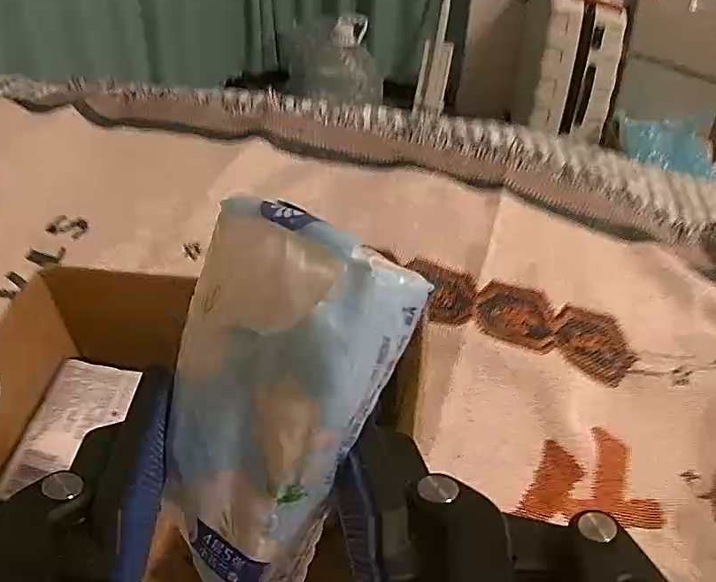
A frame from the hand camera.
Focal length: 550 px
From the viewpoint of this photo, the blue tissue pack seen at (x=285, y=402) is eighty-eight millimetres away.
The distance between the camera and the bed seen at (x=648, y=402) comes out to three hundred forty-eight millimetres.
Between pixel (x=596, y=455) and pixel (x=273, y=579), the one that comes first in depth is pixel (x=273, y=579).
